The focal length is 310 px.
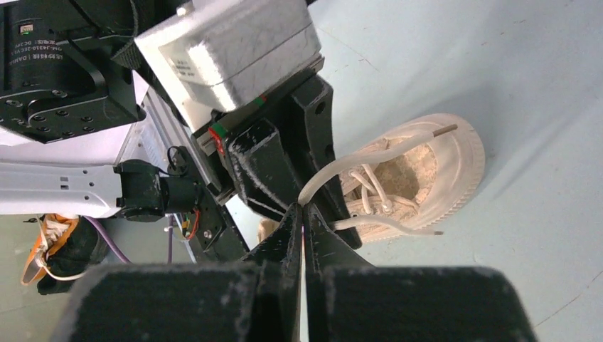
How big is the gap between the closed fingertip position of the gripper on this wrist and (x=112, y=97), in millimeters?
135

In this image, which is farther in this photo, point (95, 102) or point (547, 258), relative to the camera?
point (547, 258)

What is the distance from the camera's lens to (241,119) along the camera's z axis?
14.1 centimetres

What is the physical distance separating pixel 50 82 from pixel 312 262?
0.610 feet

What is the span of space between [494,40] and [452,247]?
19.7 centimetres

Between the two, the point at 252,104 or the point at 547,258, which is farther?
the point at 547,258

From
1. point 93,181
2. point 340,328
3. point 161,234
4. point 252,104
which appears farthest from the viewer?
point 161,234

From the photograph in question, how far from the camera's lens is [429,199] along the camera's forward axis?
26.4 centimetres

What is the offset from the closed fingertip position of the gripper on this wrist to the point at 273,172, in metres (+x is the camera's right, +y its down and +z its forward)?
(-0.015, -0.018, 0.004)

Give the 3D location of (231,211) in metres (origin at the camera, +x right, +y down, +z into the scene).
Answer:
(-0.118, 0.065, 0.498)

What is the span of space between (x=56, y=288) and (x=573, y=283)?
1052 millimetres

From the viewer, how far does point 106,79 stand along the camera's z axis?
18.0cm

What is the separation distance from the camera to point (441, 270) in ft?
0.111

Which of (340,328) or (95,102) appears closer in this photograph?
(340,328)

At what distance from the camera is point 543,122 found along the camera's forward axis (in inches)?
10.03

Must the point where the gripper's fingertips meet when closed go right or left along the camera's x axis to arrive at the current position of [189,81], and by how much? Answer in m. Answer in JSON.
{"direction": "left", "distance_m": 0.038}

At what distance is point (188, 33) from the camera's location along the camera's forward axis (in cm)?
8.5

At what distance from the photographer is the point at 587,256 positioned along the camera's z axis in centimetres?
23.4

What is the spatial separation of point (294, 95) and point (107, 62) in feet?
0.404

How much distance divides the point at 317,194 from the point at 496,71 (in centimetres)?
21.7

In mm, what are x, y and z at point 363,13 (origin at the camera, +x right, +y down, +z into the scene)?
(71, -189, 366)

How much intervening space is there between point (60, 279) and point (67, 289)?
2.68 inches

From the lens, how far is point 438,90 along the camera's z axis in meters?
0.309

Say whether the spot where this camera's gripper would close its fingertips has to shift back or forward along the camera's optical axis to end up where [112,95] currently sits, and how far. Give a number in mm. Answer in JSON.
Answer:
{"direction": "forward", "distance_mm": 34}

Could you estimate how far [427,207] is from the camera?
0.267 metres

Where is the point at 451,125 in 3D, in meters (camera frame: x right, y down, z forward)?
(0.125, -0.039, 0.259)

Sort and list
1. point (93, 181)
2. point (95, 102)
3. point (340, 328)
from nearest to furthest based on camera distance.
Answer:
point (340, 328) < point (95, 102) < point (93, 181)
